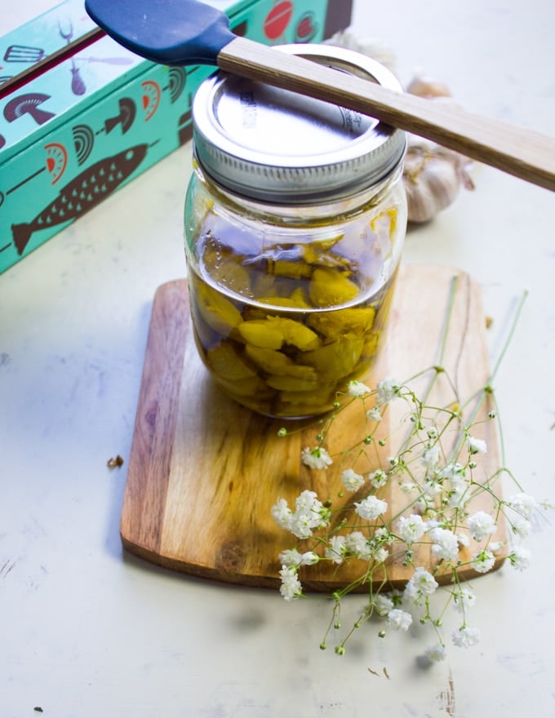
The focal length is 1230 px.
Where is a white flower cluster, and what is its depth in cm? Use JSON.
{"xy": [409, 529], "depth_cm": 42.5}
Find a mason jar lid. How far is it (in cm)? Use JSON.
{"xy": [294, 135], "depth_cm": 40.7}
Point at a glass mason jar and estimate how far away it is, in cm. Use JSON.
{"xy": [293, 237], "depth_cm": 42.8}
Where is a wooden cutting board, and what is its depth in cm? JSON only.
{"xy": [247, 458], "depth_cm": 47.4}
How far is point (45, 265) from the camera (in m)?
0.554
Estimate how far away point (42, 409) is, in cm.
50.1
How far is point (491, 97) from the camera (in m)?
0.649
